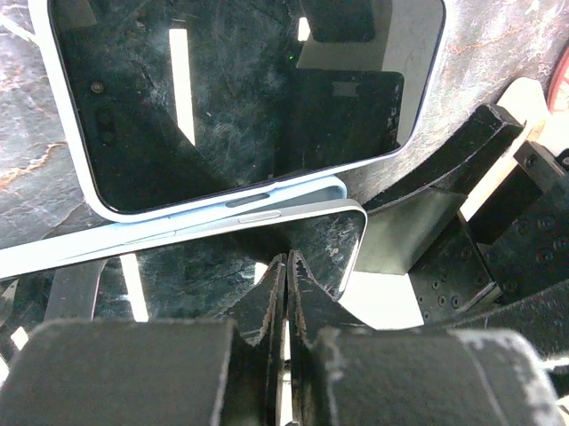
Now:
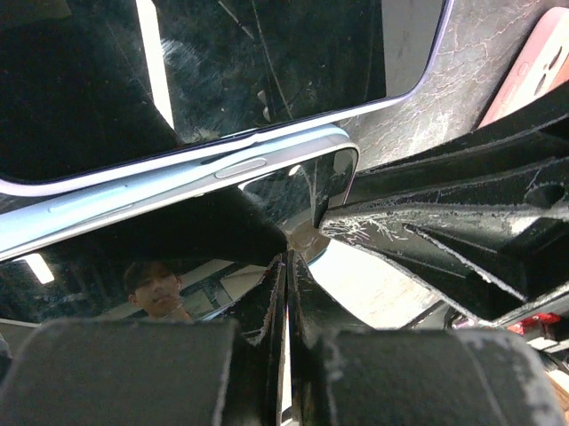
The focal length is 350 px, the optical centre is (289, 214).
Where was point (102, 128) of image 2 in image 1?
[173, 178]
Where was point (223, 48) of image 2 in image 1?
[258, 126]
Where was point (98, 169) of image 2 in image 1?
[166, 205]
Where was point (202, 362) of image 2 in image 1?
on the gripper
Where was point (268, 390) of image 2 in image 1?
on the gripper
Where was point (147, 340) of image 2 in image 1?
on the gripper
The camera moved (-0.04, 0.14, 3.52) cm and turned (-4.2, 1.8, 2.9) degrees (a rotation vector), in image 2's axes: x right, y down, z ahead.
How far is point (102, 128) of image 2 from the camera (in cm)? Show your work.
In image 1: (173, 178)
Lens distortion: small
Without the rotation = (173, 178) rotated by (4.2, -1.8, -2.9) degrees = (157, 158)
Disparity in x = 157 − 102 = 55 px
Pixels from centre = 157 − 289 = -132 px
Depth = (focal length × move right − pixels from centre × move ahead) ÷ disparity = (350 × (-0.04) − (-132) × 3.52) ÷ 55 = (-14 − (-464.64)) ÷ 55 = 450.64 ÷ 55 = 8.2 cm
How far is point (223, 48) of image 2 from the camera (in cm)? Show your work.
In image 1: (258, 126)
Lens distortion: small
Without the rotation = (258, 126) rotated by (4.2, -1.8, -2.9) degrees = (241, 100)
Disparity in y = 100 − 48 = 52 px
Pixels from centre = 100 − 214 = -114 px
Depth = (focal length × move down − pixels from centre × move ahead) ÷ disparity = (350 × 0.14 − (-114) × 3.52) ÷ 52 = (49 − (-401.28)) ÷ 52 = 450.28 ÷ 52 = 8.7 cm
